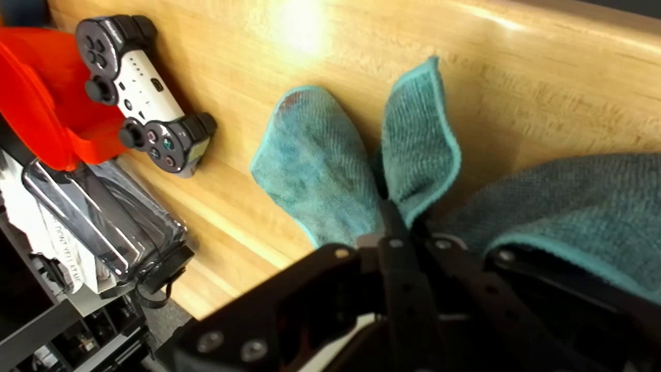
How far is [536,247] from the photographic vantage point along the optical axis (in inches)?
4.79

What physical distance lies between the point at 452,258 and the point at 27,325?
18.049 ft

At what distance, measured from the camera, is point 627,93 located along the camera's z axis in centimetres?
15.4

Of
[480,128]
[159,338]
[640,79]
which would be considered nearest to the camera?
[640,79]

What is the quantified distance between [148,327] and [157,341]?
12.62 inches

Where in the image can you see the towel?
[320,166]

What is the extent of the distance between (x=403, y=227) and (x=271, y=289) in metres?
0.060

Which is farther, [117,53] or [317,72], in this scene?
[117,53]

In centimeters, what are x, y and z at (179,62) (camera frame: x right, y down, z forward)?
(-12.6, -10.3, 31.5)

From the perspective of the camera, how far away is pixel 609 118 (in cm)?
16.1

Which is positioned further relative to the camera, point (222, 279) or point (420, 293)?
point (222, 279)

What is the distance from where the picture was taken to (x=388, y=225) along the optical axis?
144 mm

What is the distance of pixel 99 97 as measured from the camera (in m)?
0.312

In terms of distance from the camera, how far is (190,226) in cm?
47.5

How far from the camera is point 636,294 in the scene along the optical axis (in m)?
0.106

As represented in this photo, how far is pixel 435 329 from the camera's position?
0.080m

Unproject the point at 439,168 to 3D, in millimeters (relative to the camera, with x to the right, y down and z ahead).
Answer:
(44, -7, 154)

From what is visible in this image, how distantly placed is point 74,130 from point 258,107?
19.0 cm
